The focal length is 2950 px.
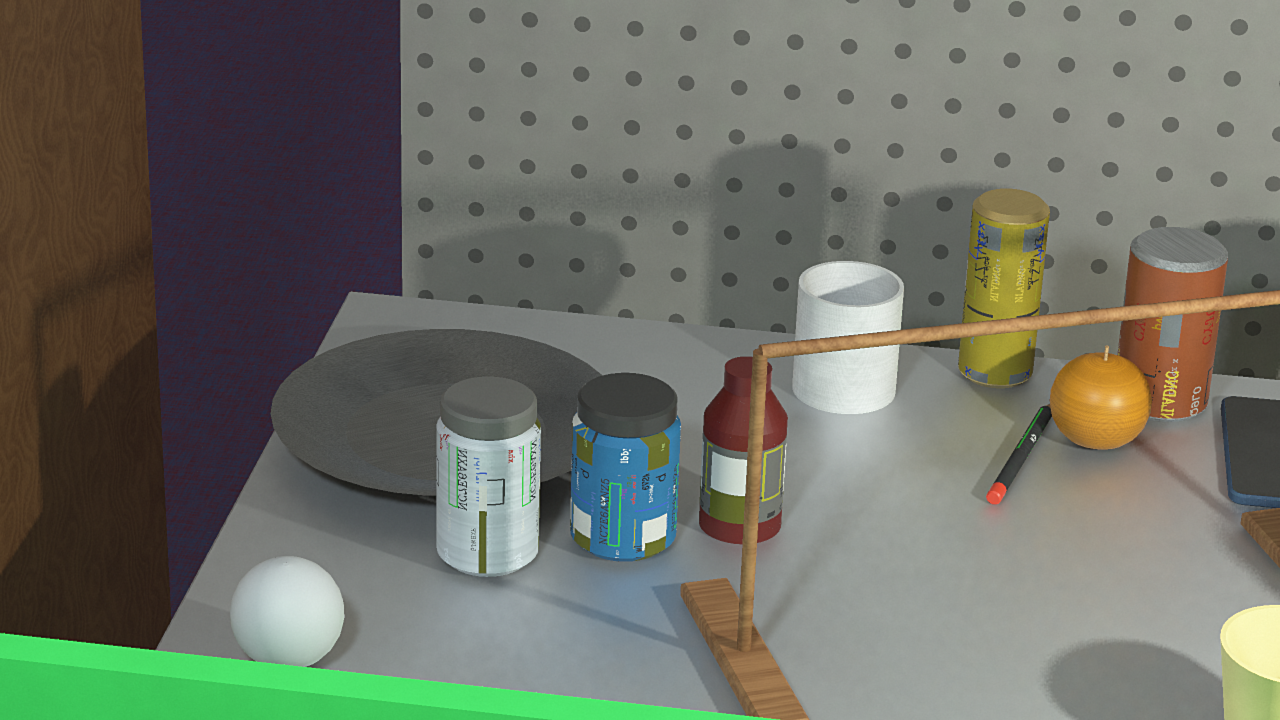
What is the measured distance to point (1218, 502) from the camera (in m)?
1.945

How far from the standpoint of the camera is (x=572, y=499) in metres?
1.857

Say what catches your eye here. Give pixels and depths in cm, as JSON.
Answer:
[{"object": "jar", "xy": [488, 476], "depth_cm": 179.4}, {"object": "ball", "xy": [287, 612], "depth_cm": 169.6}]

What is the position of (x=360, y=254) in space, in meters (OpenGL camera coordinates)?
(-0.391, 0.147, -4.121)

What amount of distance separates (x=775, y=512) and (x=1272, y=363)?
0.630 meters

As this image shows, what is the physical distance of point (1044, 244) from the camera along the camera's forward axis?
2037mm

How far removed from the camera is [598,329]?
7.019 ft

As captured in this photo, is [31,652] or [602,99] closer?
[31,652]

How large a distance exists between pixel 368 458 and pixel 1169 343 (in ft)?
1.800

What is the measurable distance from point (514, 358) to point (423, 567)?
0.261m

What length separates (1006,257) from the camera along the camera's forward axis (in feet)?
6.647

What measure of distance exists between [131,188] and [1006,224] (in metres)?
0.631

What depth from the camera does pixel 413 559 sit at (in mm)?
1850

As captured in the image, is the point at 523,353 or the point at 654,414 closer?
the point at 654,414

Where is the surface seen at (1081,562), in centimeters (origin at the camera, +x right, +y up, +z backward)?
(28.0, -12.9, -187.2)

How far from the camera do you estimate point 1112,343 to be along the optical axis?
7.730 feet

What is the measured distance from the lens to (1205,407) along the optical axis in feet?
6.726
